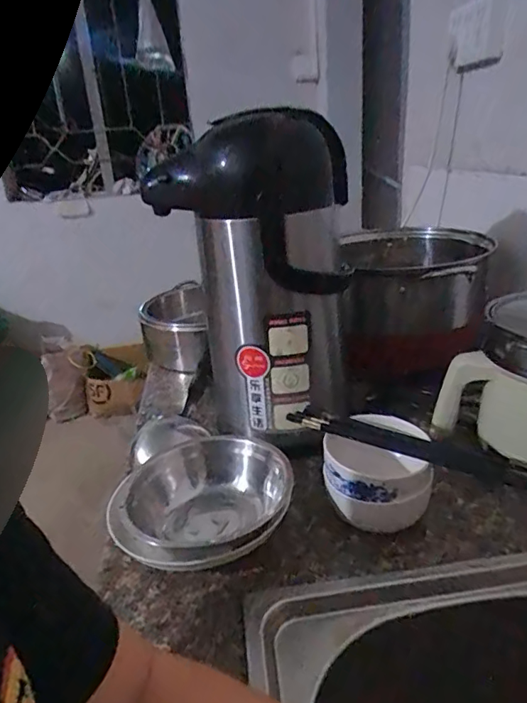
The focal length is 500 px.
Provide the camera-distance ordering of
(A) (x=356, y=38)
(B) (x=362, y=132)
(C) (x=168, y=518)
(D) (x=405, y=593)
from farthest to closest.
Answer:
(B) (x=362, y=132)
(A) (x=356, y=38)
(C) (x=168, y=518)
(D) (x=405, y=593)

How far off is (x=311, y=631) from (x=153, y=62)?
209.6 cm

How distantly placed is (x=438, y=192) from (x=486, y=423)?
0.67 meters

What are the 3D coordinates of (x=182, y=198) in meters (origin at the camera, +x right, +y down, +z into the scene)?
(-0.091, -0.171, 0.562)

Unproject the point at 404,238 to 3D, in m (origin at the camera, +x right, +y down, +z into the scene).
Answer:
(0.265, -0.212, 0.945)

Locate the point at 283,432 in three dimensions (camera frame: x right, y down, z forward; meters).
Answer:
(0.023, 0.097, 0.601)

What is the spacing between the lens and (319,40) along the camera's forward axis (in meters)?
1.88

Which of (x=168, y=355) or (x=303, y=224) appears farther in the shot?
(x=168, y=355)

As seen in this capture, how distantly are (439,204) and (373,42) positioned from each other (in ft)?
3.03

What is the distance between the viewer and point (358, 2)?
1.71 m

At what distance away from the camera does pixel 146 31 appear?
73.40 inches

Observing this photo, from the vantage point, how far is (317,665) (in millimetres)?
388

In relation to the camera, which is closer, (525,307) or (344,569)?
(344,569)

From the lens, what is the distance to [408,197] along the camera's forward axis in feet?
4.01

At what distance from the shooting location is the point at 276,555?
1.578 ft

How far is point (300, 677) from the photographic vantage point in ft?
1.25

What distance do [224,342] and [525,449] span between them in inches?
13.80

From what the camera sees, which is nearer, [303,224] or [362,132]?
[303,224]

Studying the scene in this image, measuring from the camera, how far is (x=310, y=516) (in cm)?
52.2

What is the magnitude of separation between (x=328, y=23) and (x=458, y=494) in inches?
73.77

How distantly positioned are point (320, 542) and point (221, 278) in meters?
0.30

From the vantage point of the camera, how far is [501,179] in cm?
82.1

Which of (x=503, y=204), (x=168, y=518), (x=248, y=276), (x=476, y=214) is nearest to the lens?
(x=168, y=518)
